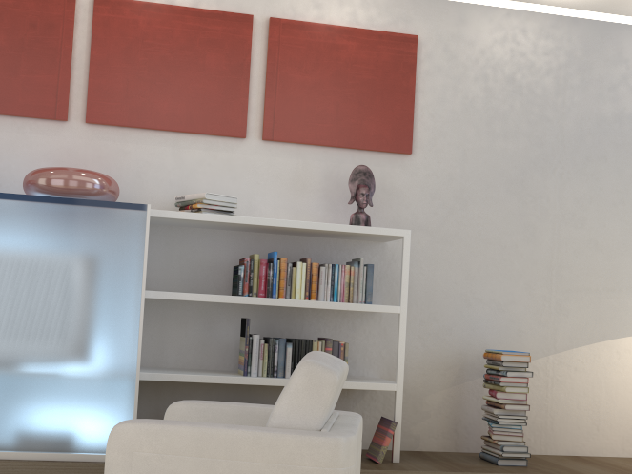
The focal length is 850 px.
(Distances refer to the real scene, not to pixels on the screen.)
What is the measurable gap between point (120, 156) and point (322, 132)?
1304 millimetres

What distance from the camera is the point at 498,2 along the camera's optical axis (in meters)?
5.94

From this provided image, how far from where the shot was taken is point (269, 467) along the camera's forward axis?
9.89 feet

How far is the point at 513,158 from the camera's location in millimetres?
5878

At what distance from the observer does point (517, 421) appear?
5.26m

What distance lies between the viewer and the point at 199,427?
3056mm

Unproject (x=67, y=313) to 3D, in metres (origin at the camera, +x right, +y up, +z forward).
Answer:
(-1.32, -0.40, 4.41)

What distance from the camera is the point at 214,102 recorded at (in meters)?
5.35

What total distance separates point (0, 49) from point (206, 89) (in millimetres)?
1267

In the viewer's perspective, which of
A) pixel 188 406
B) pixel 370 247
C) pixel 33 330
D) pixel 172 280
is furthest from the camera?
pixel 370 247

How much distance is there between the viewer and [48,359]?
4360 millimetres

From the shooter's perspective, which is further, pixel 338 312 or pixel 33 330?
pixel 338 312

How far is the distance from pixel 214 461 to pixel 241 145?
2760 millimetres

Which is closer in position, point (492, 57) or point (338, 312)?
point (338, 312)

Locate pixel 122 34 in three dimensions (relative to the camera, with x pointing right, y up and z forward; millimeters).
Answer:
(-1203, 1255, 5235)

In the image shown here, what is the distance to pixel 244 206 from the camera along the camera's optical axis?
17.7 ft

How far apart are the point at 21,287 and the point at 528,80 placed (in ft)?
12.0

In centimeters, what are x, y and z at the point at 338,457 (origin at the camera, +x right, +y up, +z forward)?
(8, -79, 302)

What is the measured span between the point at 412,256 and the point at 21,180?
8.33 ft

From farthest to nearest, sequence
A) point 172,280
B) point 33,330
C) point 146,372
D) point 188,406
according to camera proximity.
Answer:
point 172,280, point 146,372, point 33,330, point 188,406

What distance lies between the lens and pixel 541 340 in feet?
19.1

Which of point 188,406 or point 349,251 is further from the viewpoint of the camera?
point 349,251

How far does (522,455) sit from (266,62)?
293 cm
